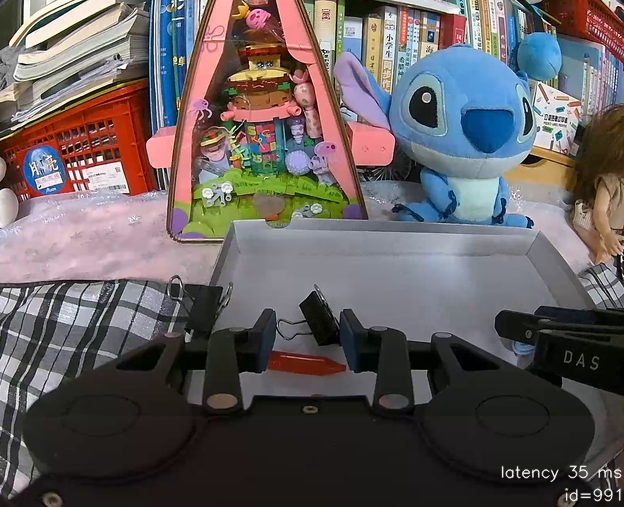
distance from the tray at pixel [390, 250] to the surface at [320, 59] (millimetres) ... 153
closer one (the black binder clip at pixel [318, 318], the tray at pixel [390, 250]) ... black binder clip
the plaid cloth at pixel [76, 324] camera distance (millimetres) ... 162
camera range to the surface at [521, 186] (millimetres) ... 328
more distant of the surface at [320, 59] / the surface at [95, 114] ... surface at [95, 114]
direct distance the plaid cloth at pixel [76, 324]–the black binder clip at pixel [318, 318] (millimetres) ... 181
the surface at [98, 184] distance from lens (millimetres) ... 292
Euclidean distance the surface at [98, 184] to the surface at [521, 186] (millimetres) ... 568
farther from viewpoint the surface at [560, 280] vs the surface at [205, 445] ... surface at [560, 280]
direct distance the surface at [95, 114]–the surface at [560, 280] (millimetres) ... 508
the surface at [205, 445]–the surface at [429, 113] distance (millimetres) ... 241
